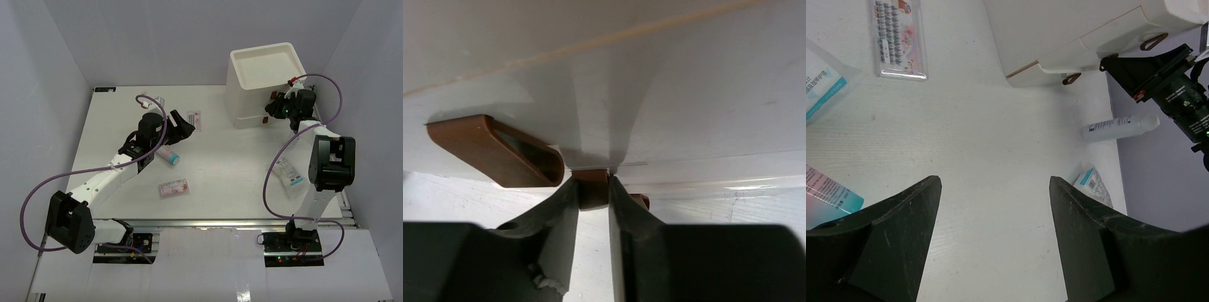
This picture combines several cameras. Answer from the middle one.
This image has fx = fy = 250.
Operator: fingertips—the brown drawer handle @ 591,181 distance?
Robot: I estimate 0.2 centimeters.
